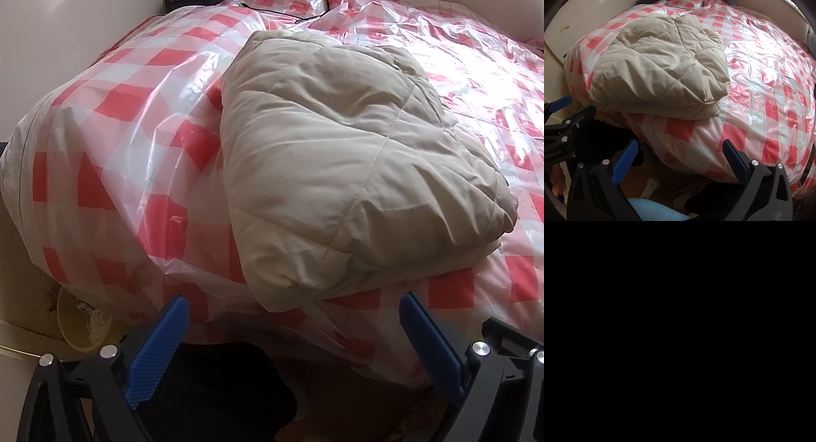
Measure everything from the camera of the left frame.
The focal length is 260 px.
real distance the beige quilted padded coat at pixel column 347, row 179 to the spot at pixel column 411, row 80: 14.7 cm
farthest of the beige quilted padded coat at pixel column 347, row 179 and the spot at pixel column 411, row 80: the spot at pixel column 411, row 80
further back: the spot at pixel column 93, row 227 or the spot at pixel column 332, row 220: the spot at pixel column 93, row 227
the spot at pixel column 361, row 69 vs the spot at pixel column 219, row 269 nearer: the spot at pixel column 361, row 69
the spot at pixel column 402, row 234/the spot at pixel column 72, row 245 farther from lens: the spot at pixel column 72, row 245
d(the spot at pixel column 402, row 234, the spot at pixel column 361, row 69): 14.0 cm
